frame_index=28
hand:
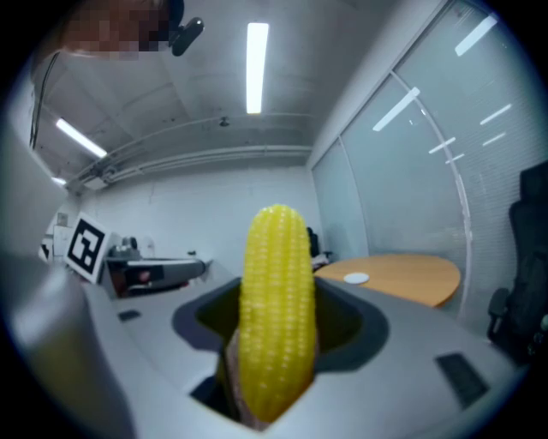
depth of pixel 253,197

8.7 feet

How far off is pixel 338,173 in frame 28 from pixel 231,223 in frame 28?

7.0 feet

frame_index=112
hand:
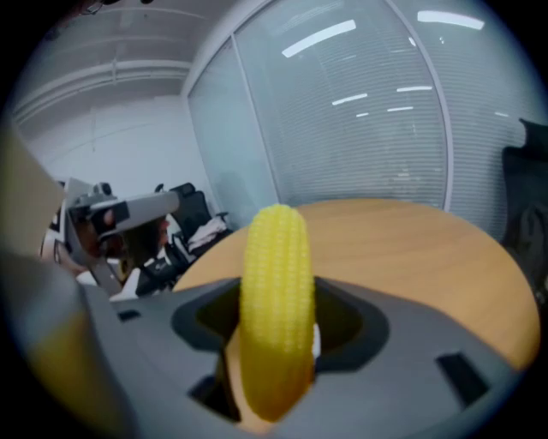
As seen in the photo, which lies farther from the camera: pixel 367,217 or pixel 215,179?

pixel 215,179

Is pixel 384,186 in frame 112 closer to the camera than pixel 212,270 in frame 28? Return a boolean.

true

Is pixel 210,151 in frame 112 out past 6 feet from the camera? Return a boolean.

false

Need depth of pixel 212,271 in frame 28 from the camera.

7.6 feet

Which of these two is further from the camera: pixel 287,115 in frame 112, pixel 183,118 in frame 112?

pixel 183,118 in frame 112

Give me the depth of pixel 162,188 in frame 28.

7.9 feet

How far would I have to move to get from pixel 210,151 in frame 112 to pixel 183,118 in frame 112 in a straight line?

2.7 feet

